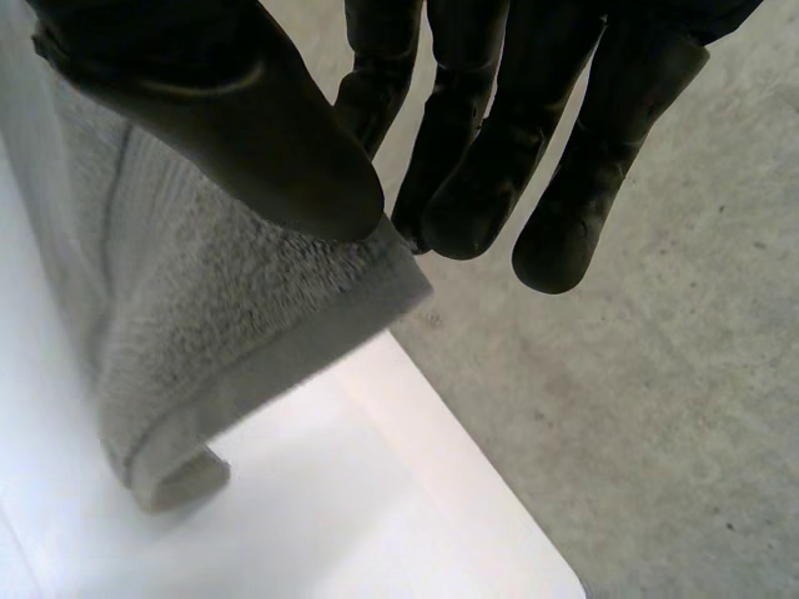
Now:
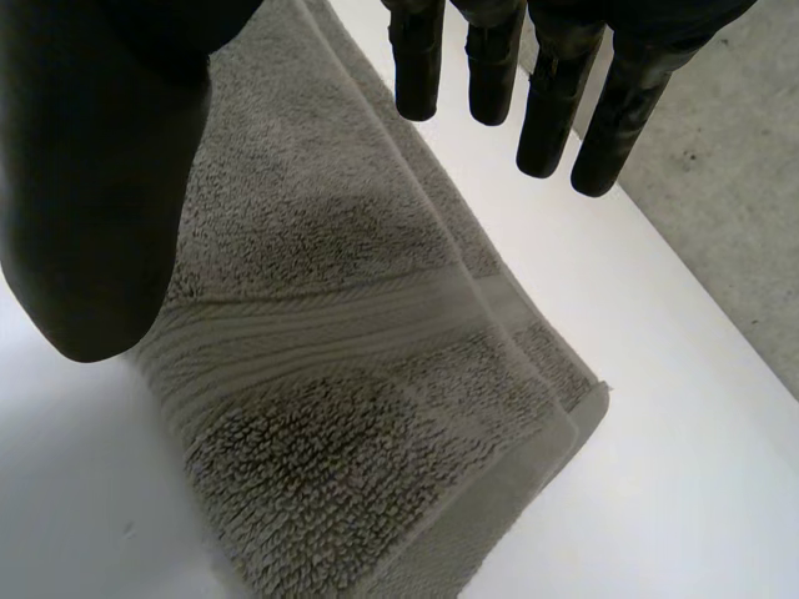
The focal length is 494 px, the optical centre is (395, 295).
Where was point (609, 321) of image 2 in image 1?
[332, 472]
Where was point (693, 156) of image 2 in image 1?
[437, 318]
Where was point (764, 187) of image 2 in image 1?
[481, 344]
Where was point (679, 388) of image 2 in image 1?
[388, 515]
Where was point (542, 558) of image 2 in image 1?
out of view
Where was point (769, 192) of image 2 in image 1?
[484, 348]
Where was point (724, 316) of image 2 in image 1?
[468, 438]
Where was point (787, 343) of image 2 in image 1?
[508, 457]
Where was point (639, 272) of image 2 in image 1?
[383, 419]
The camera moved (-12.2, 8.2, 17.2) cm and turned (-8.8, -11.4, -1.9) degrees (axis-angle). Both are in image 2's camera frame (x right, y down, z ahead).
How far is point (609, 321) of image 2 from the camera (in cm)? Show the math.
In image 1: (332, 472)
Lens distortion: small
Without the rotation = (332, 472) rotated by (8.8, 11.4, 1.9) degrees = (427, 389)
Disparity in x = 427 - 609 = -182 px
Pixels from centre = 427 - 395 = 32 px
Depth = (focal length · move right - pixels from centre · move ahead) / disparity = (494 · (-12.2) - 32 · 17.2) / (-182) = (-6026.8 - 550.4) / (-182) = -6577.2 / (-182) = 36.1 cm
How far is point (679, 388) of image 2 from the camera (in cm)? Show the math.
In image 1: (388, 515)
Lens distortion: small
Without the rotation = (388, 515) rotated by (8.8, 11.4, 1.9) degrees = (479, 433)
Disparity in x = 479 - 679 = -200 px
Pixels from centre = 479 - 395 = 84 px
Depth = (focal length · move right - pixels from centre · move ahead) / disparity = (494 · (-12.2) - 84 · 17.2) / (-200) = (-6026.8 - 1444.8) / (-200) = -7471.6 / (-200) = 37.4 cm
